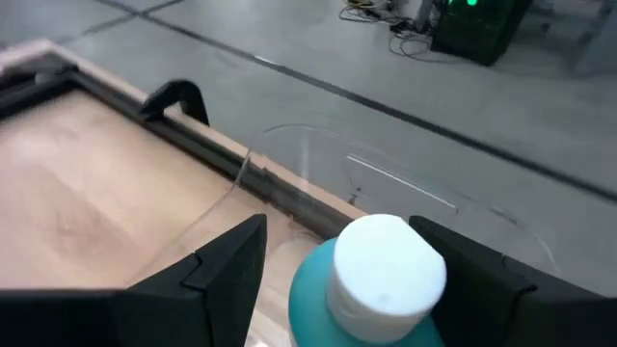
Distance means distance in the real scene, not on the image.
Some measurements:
[request] What distance is there between the spot at (x=125, y=29) and the spot at (x=44, y=138)?
[reply] 8.3 feet
[request] Tell me the distance from the camera to the spot at (x=131, y=21).
[reply] 7.9 feet
[request] If I'm looking through this camera, how far away is the spot at (x=125, y=29)?
[reply] 7.6 feet
[request] Say which is more distant from the camera: the spot at (x=485, y=161) or the spot at (x=44, y=138).
[reply] The spot at (x=485, y=161)
[request] Judge whether the spot at (x=560, y=191) lies more than 3 feet away from the camera. Return a boolean.
[reply] True
[request] How far away does the spot at (x=289, y=177) sit from the point where this was shot?
[reply] 0.9 feet
